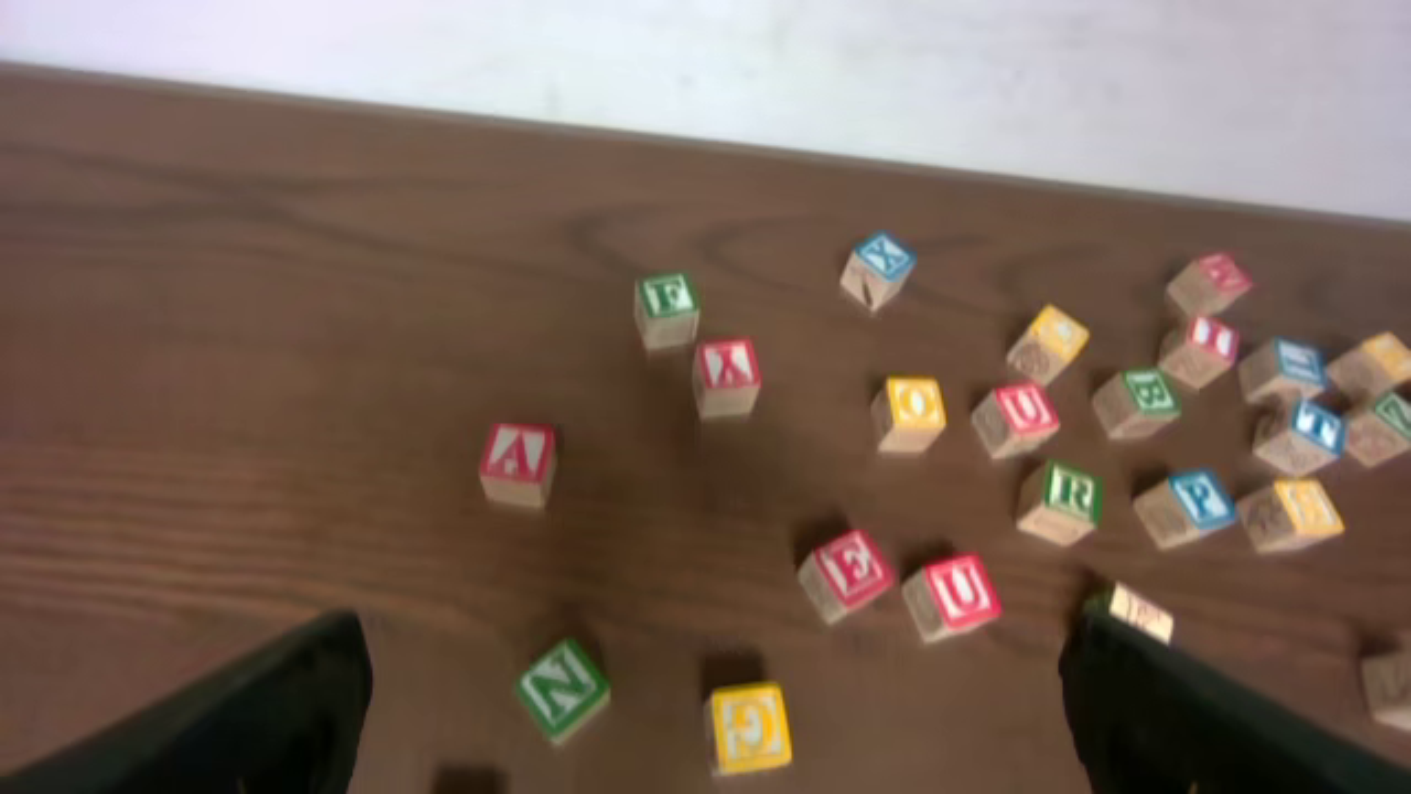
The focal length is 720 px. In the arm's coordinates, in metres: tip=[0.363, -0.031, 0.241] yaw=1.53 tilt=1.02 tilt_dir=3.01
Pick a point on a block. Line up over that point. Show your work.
Block: at (561, 691)
Going straight down, the gripper lands at: (621, 783)
Error right in the picture ≈ -0.028 m
Error up in the picture ≈ 0.031 m
Picture right, in the arm's axes = (cos(yaw), sin(yaw)) = (cos(1.53), sin(1.53)) = (0.041, 0.999)
Picture up, in the arm's axes = (-sin(yaw), cos(yaw)) = (-0.999, 0.041)
Move = error right × picture right + error up × picture up = -0.028 × (0.041, 0.999) + 0.031 × (-0.999, 0.041) = (-0.032, -0.027) m
Goal = tip + move = (0.363, -0.031) + (-0.032, -0.027) = (0.331, -0.058) m
Distance to move = √((-0.032)² + (-0.027)²) = 0.042 m
Lined up to begin with (within 0.02 m)? 0.042 ≥ 0.02, so no
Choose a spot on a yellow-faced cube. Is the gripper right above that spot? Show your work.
Yellow-faced cube: at (909, 409)
Going straight down, the gripper lands at: (621, 783)
Error right in the picture ≈ 0.138 m
Error up in the picture ≈ 0.178 m
Picture right, in the arm's axes = (cos(yaw), sin(yaw)) = (cos(1.53), sin(1.53)) = (0.041, 0.999)
Picture up, in the arm's axes = (-sin(yaw), cos(yaw)) = (-0.999, 0.041)
Move = error right × picture right + error up × picture up = 0.138 × (0.041, 0.999) + 0.178 × (-0.999, 0.041) = (-0.172, 0.145) m
Goal = tip + move = (0.363, -0.031) + (-0.172, 0.145) = (0.191, 0.114) m
Distance to move = √((-0.172)² + 0.145²) = 0.225 m
Lined up (within 0.02 m)? 0.225 ≥ 0.02, so no
